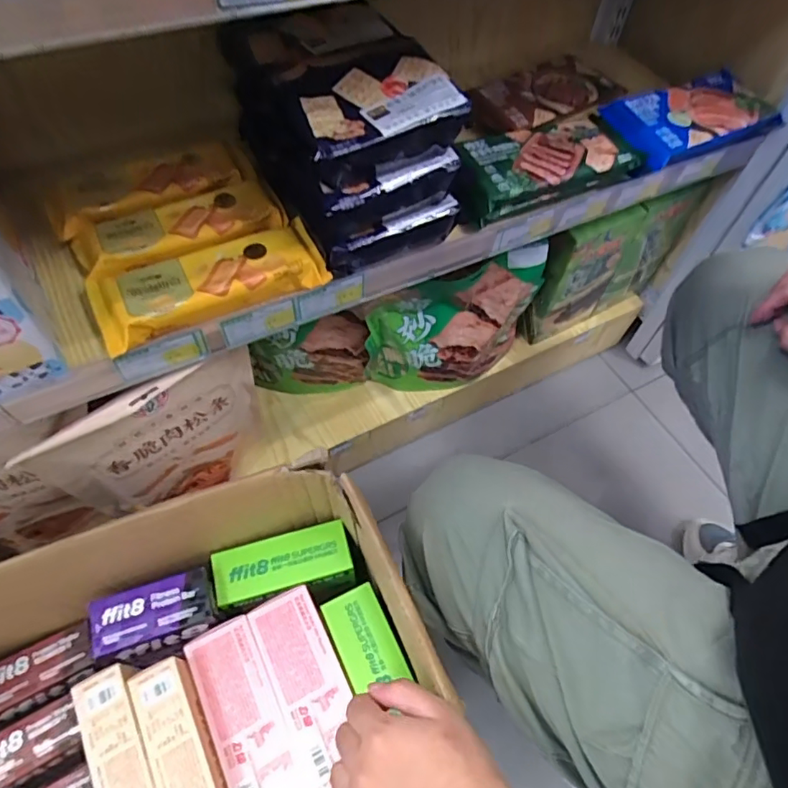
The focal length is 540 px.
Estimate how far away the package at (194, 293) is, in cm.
49.4
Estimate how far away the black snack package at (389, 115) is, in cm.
45.5
